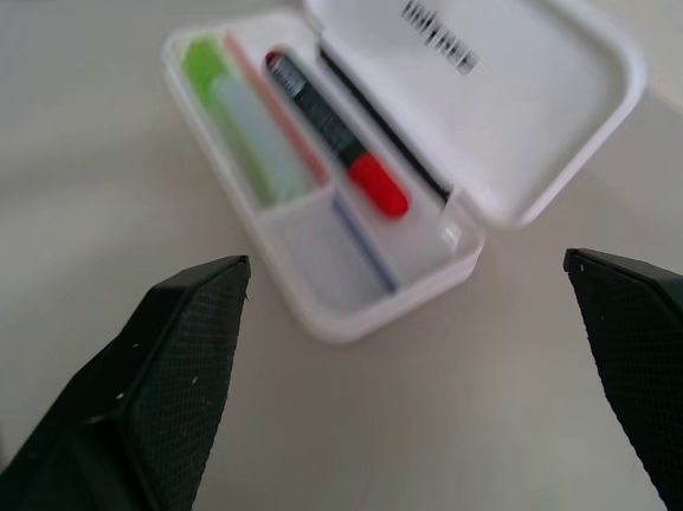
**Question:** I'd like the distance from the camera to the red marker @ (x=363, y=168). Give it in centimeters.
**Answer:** 22.4 cm

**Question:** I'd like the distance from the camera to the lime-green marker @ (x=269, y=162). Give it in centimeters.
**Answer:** 21.1 cm

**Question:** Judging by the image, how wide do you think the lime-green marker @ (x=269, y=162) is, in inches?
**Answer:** 0.9 in

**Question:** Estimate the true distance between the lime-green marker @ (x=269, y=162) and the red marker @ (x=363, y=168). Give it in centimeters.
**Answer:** 4.4 cm

